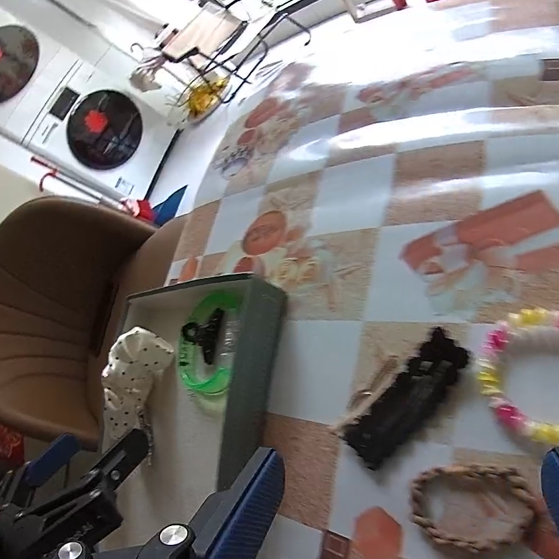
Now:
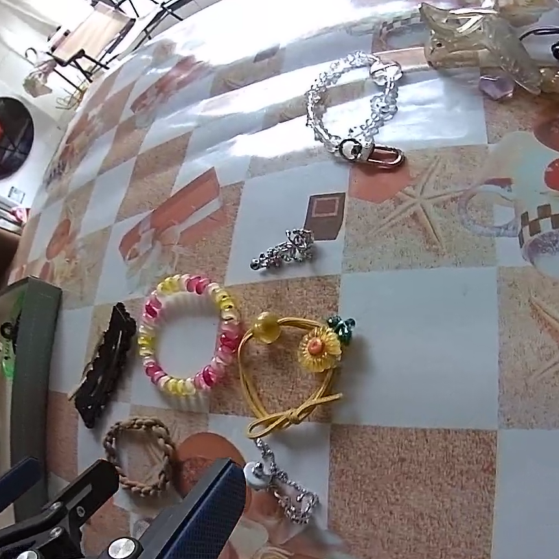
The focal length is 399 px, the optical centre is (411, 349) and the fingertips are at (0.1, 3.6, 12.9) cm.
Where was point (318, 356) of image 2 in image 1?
out of view
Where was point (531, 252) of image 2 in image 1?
out of view
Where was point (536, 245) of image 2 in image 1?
out of view
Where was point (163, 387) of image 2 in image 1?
[531, 433]
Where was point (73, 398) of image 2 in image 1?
[341, 430]
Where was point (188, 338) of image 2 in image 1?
[548, 379]
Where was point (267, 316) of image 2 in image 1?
out of view
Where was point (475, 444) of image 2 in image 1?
out of view
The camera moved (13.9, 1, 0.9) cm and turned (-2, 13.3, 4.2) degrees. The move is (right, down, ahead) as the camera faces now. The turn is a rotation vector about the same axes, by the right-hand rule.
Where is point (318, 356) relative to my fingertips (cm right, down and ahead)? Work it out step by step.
Match in image 1: out of view, so can't triangulate
Depth ~ 15.4 cm
Right of the camera = (x - centre x) * depth / focal length = (318 - 411) * 15.4 / 399 = -3.6 cm
Down from the camera = (y - centre y) * depth / focal length = (356 - 349) * 15.4 / 399 = 0.3 cm
From the fingertips = (right, down, depth) - fingertips = (-3.6, 0.3, 15.4) - (0.1, 3.6, 12.9) = (-3.7, -3.3, 2.5) cm
Between the fingers? no
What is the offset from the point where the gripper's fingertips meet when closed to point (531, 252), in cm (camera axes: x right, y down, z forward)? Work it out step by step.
Match in image 1: out of view, so can't triangulate
Depth ~ 15.2 cm
Right of the camera ~ 4.8 cm
Down from the camera ~ -3.9 cm
From the fingertips = (right, down, depth) - fingertips = (4.8, -3.9, 15.2) - (0.1, 3.6, 12.9) = (4.7, -7.5, 2.3) cm
Between the fingers? no
